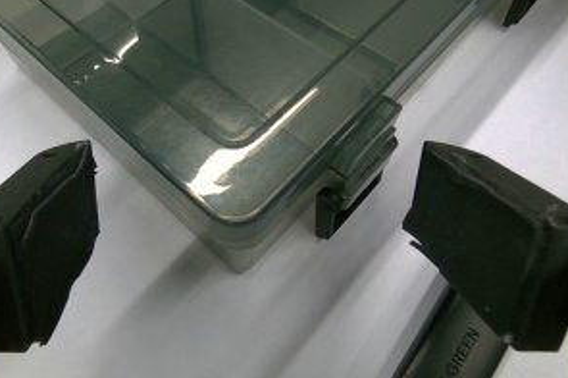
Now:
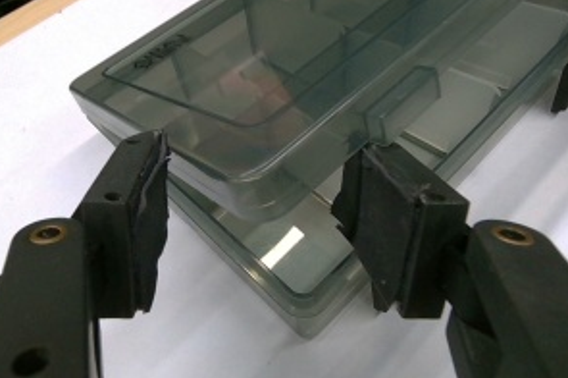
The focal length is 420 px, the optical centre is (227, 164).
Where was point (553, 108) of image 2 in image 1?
[505, 22]
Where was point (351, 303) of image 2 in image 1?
[290, 230]
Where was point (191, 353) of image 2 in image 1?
[101, 292]
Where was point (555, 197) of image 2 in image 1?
[502, 116]
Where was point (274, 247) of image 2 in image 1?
[201, 169]
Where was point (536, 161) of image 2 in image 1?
[485, 77]
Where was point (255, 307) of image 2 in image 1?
[178, 237]
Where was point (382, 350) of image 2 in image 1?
[319, 280]
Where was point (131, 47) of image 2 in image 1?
out of view
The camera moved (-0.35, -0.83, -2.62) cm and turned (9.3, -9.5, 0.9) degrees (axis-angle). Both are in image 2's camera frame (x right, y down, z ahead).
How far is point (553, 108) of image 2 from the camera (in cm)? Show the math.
Match in image 1: (505, 22)
Lens distortion: small
Without the rotation = (505, 22) rotated by (-9.3, 9.5, -0.9) degrees = (600, 76)
Shift in x = 600 - 553 = 47 px
Pixels from centre = 600 - 227 = 373 px
Depth = (focal length * move right - pixels from centre * move ahead) / shift = (420 * (-0.35) - 373 * (-2.62)) / 47 = (-147 - (-977.26)) / 47 = 830.26 / 47 = 17.7 cm
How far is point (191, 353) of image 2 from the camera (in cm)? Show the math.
Match in image 1: (101, 292)
Lens distortion: small
Without the rotation = (101, 292) rotated by (-9.3, 9.5, -0.9) degrees = (171, 366)
Shift in x = 171 - 191 = -20 px
Pixels from centre = 171 - 227 = -56 px
Depth = (focal length * move right - pixels from centre * move ahead) / shift = (420 * (-0.35) - (-56) * (-2.62)) / (-20) = (-147 - 146.72) / (-20) = -293.72 / (-20) = 14.7 cm
